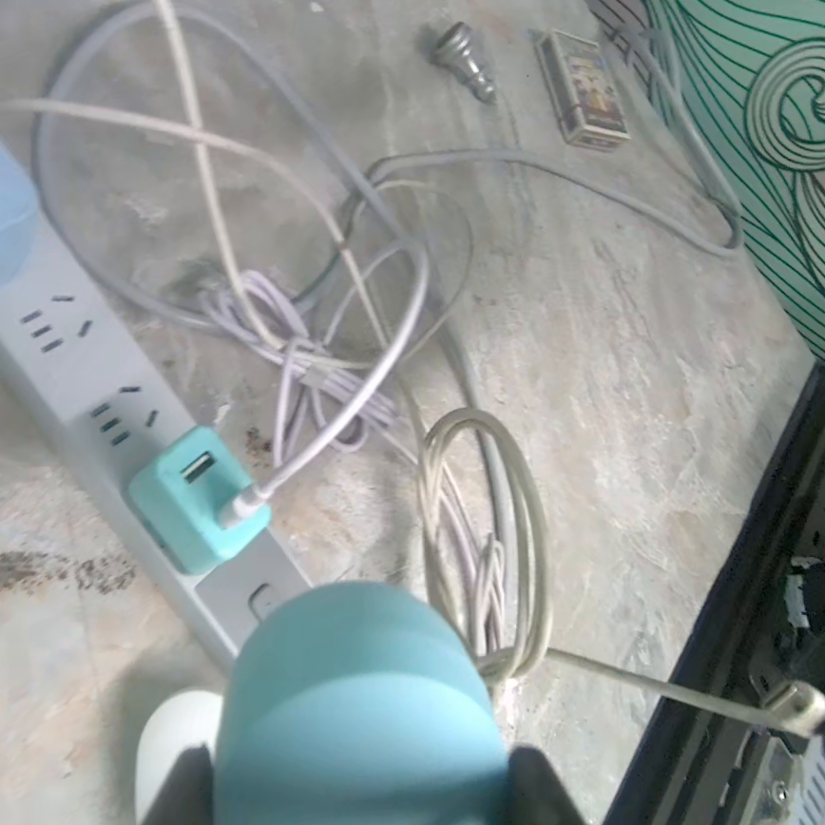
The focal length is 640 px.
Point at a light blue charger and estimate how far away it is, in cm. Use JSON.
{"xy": [360, 779], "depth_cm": 8.0}
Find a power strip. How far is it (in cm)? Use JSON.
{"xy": [44, 328], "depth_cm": 24.7}
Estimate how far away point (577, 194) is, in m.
0.496
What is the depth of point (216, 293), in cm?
32.0
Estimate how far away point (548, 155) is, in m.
0.492
